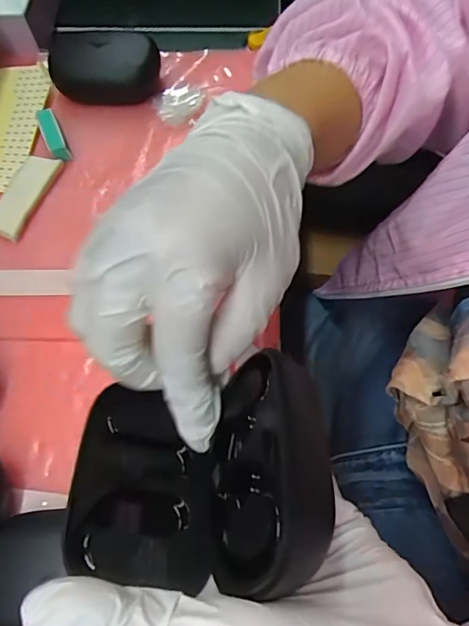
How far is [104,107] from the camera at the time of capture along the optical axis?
1.215 ft

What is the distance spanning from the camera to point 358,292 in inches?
14.69

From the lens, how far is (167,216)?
16.5cm

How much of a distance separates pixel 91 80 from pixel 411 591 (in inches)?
14.88

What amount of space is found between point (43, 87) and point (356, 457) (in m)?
0.376

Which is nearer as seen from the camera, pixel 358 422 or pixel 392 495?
pixel 392 495

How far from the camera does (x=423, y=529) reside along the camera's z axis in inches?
11.67

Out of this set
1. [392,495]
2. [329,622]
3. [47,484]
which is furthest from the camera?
[392,495]

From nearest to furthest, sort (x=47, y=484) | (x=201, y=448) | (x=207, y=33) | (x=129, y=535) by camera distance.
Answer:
(x=129, y=535), (x=201, y=448), (x=47, y=484), (x=207, y=33)

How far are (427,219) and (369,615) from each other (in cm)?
19.7

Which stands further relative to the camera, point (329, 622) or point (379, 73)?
point (379, 73)

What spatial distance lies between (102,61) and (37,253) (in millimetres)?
157

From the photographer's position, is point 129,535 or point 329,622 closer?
point 329,622

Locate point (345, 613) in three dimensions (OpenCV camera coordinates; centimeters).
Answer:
(3.4, 9.3, 14.2)

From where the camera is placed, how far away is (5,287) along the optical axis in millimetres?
312

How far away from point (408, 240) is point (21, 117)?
306mm

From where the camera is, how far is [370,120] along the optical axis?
23.6 centimetres

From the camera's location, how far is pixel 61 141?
34.2 cm

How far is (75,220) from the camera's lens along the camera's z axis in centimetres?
32.6

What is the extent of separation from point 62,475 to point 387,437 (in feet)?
0.706

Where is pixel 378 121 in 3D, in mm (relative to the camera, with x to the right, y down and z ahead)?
(74, -98, 236)

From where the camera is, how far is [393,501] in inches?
12.12

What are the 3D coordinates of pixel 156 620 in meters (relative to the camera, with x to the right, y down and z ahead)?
(-0.023, 0.092, 0.137)
